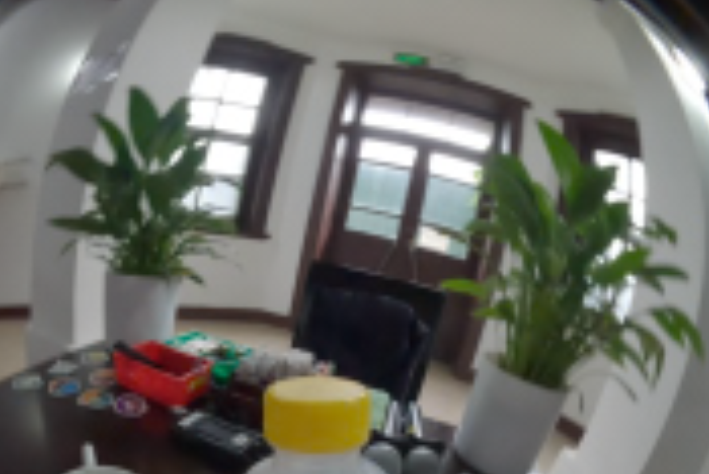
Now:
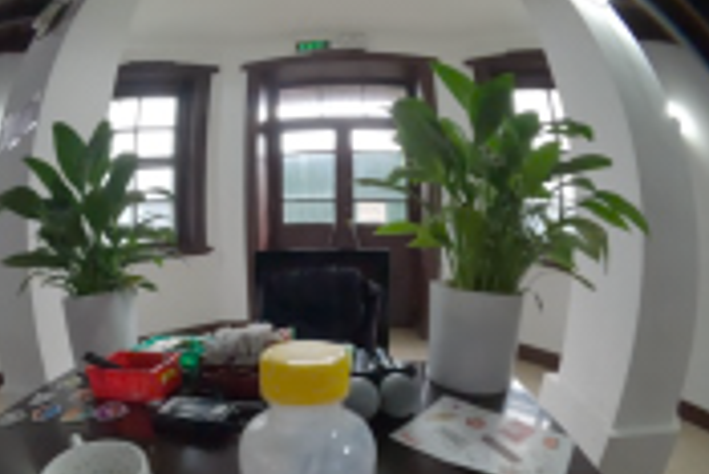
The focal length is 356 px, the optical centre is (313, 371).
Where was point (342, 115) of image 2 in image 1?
[426, 135]
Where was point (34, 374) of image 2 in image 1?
[63, 330]
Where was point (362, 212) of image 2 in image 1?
[425, 237]
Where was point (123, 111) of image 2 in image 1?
[210, 79]
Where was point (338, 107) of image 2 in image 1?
[423, 126]
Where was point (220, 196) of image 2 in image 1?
[289, 187]
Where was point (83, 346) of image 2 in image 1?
[115, 327]
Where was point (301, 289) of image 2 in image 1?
[350, 312]
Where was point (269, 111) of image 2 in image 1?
[355, 114]
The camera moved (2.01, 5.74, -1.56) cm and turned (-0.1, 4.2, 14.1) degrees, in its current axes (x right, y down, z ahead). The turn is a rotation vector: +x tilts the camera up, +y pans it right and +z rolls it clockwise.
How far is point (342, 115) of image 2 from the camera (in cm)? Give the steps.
Same point in image 1: (426, 135)
Lens distortion: too large to triangulate
Depth ≈ 292.3 cm
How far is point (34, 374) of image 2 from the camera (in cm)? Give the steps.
Same point in image 1: (63, 330)
Lens distortion: too large to triangulate
Depth ≈ 109.7 cm
